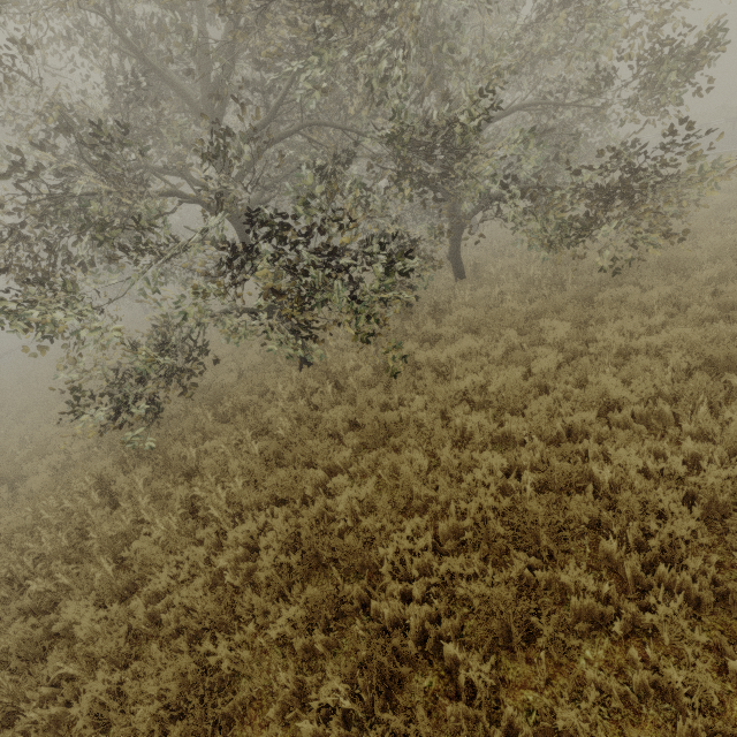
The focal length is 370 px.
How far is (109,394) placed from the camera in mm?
8820

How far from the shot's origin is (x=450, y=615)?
13.1ft

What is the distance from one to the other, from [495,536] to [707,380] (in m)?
4.09

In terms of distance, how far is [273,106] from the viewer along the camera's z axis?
7.80m

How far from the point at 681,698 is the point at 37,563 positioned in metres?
8.62

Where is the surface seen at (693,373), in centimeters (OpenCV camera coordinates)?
(522, 8, 592)

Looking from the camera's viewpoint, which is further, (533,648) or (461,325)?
(461,325)

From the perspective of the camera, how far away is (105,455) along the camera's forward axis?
946cm

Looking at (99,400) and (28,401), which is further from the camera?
(28,401)

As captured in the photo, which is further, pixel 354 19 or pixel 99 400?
pixel 99 400

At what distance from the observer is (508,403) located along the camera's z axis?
652 centimetres

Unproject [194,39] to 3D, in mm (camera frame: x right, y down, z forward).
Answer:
(-3131, -5900, 6613)

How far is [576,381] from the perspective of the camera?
6656 millimetres

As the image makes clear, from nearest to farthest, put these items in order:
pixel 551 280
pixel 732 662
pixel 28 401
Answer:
pixel 732 662
pixel 551 280
pixel 28 401

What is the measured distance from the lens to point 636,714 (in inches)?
116

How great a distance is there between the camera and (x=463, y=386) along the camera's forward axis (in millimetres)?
6980

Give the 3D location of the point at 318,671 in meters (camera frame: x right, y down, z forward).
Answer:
(-0.53, 3.21, 3.90)

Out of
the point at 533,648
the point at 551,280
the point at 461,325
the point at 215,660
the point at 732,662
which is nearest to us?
the point at 732,662

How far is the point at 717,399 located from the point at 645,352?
67.5 inches

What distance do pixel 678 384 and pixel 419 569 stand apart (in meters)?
4.57

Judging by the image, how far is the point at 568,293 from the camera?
960 centimetres
